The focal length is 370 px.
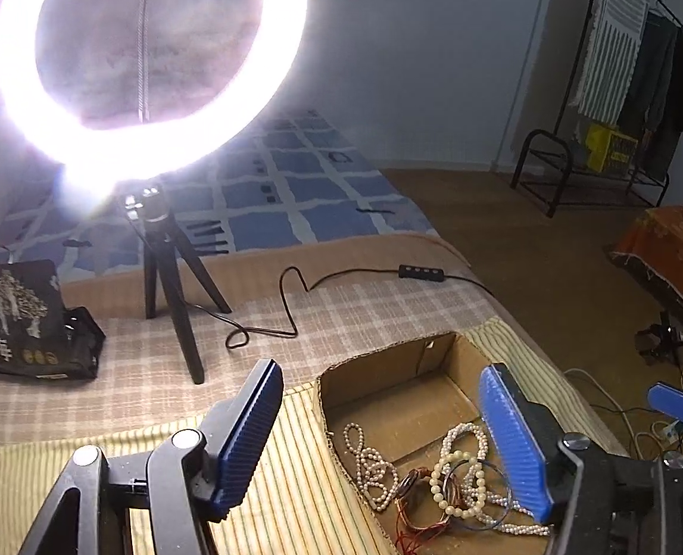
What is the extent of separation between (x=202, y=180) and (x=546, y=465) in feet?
2.828

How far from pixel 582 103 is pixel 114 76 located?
1.940 metres

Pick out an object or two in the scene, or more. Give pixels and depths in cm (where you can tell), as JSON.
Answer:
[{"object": "cream bead bracelet", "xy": [452, 478]}, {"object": "black printed bag", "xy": [11, 320]}, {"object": "black tripod", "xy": [169, 278], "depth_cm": 33.6}, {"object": "clothes rack", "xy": [633, 94], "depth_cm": 141.0}, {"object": "shallow cardboard box", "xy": [336, 374], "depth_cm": 32.6}]

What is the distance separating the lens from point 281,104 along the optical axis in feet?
4.774

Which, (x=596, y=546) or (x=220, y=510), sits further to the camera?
(x=220, y=510)

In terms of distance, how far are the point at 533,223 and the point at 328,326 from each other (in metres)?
1.451

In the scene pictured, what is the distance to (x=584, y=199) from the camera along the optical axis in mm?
1881

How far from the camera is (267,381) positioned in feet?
0.355

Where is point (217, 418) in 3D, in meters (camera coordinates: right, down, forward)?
(-0.034, 0.037, 0.089)

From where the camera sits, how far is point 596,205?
6.143 ft

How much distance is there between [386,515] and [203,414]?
0.196m

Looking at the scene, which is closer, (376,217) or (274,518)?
(274,518)

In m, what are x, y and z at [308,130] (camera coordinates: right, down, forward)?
(-0.119, -0.499, 1.179)

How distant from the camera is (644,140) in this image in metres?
1.646

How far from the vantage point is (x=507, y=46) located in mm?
1528

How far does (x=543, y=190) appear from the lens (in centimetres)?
186.6

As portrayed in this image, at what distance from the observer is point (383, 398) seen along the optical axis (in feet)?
1.198
